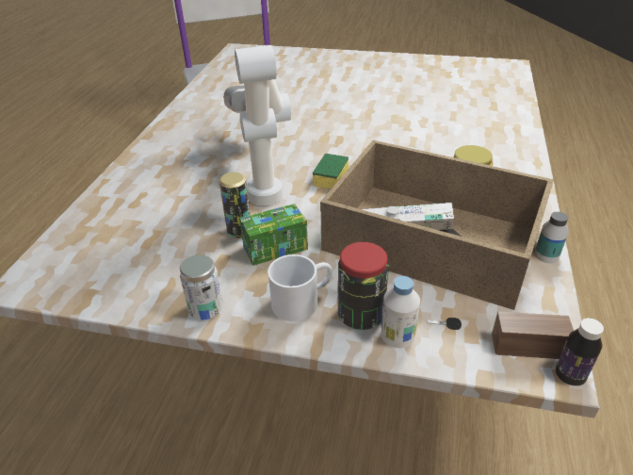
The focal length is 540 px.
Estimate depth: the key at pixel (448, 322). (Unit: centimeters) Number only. 93.7
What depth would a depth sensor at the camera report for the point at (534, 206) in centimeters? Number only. 110.5
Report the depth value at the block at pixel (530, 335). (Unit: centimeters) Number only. 84.7
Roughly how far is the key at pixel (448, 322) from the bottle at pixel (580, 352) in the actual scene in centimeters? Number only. 21.3
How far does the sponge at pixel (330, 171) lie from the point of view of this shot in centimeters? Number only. 125.7
